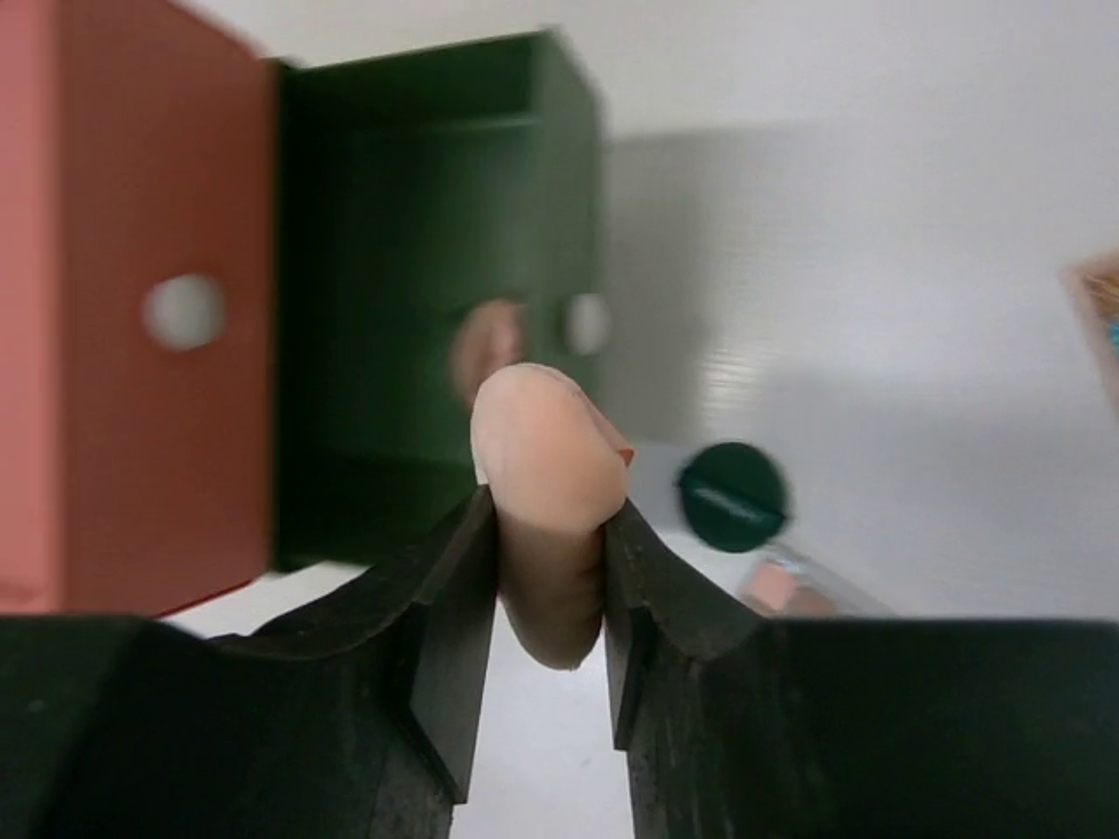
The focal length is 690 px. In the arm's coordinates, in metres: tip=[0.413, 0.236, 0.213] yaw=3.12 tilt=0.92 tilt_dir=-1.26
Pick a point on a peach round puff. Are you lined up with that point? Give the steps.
Peach round puff: at (546, 474)
Spot straight below the gripper: (548, 502)
Gap right in the image ≈ 0.008 m
Gap up in the image ≈ 0.008 m
Image right, in the arm's axes = (cos(yaw), sin(yaw)) = (cos(3.12), sin(3.12)) = (-1.000, 0.022)
Image up, in the arm's axes = (-sin(yaw), cos(yaw)) = (-0.022, -1.000)
Move = gap right × image right + gap up × image up = 0.008 × (-1.000, 0.022) + 0.008 × (-0.022, -1.000) = (-0.008, -0.008) m
Goal = tip + move = (0.413, 0.236) + (-0.008, -0.008) = (0.405, 0.228) m
Distance to move = √((-0.008)² + (-0.008)²) = 0.011 m
Lined up (within 0.02 m)? 0.011 < 0.02, so yes
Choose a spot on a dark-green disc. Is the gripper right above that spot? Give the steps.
Dark-green disc: at (733, 492)
Spot straight below the gripper: (548, 502)
Gap right in the image ≈ 0.006 m
Gap up in the image ≈ -0.021 m
Image right, in the arm's axes = (cos(yaw), sin(yaw)) = (cos(3.12), sin(3.12)) = (-1.000, 0.022)
Image up, in the arm's axes = (-sin(yaw), cos(yaw)) = (-0.022, -1.000)
Move = gap right × image right + gap up × image up = 0.006 × (-1.000, 0.022) + (-0.021) × (-0.022, -1.000) = (-0.006, 0.021) m
Goal = tip + move = (0.413, 0.236) + (-0.006, 0.021) = (0.407, 0.257) m
Distance to move = √((-0.006)² + 0.021²) = 0.022 m
Lined up (within 0.02 m)? 0.022 ≥ 0.02, so no
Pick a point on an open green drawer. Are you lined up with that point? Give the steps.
Open green drawer: at (439, 210)
Spot straight below the gripper: (548, 502)
Gap right in the image ≈ -0.104 m
Gap up in the image ≈ 0.103 m
Image right, in the arm's axes = (cos(yaw), sin(yaw)) = (cos(3.12), sin(3.12)) = (-1.000, 0.022)
Image up, in the arm's axes = (-sin(yaw), cos(yaw)) = (-0.022, -1.000)
Move = gap right × image right + gap up × image up = -0.104 × (-1.000, 0.022) + 0.103 × (-0.022, -1.000) = (0.102, -0.105) m
Goal = tip + move = (0.413, 0.236) + (0.102, -0.105) = (0.515, 0.131) m
Distance to move = √(0.102² + (-0.105)²) = 0.146 m
Lined up (within 0.02 m)? 0.146 ≥ 0.02, so no
